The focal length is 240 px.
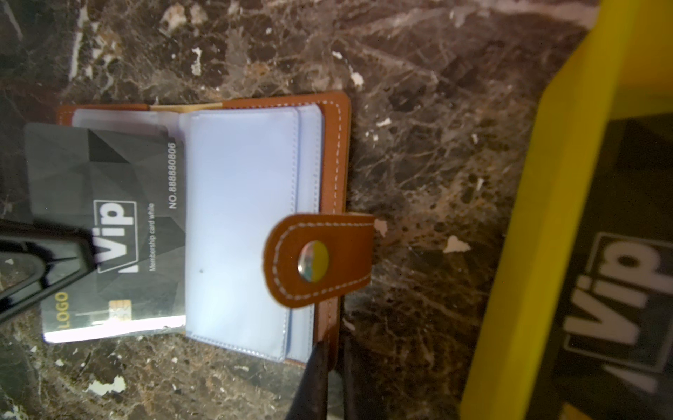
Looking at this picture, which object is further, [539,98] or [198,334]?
[198,334]

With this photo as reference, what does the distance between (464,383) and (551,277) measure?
0.206 feet

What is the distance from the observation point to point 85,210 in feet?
0.325

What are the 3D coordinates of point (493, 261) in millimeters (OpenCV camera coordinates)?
(56, 14, 82)

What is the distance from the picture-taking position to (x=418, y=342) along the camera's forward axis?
3.54 inches

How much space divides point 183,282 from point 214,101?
0.269 ft

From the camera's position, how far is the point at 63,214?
0.097 m

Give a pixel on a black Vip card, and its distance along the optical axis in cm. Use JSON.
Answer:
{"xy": [105, 218], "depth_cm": 10.2}

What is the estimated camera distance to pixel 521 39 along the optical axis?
7.8 cm

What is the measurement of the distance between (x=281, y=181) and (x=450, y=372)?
0.306 ft

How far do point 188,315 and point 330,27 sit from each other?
0.135 metres

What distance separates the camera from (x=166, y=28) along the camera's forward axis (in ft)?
0.387

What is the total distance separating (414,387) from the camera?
0.298 ft

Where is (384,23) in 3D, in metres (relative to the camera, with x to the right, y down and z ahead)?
(0.019, -0.069, 0.090)

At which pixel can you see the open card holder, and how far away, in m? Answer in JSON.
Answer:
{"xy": [240, 203], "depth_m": 0.101}

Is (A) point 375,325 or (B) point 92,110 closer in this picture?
(A) point 375,325

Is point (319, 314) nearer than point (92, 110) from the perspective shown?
Yes

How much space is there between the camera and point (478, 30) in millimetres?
81

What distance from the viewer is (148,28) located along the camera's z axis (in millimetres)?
121
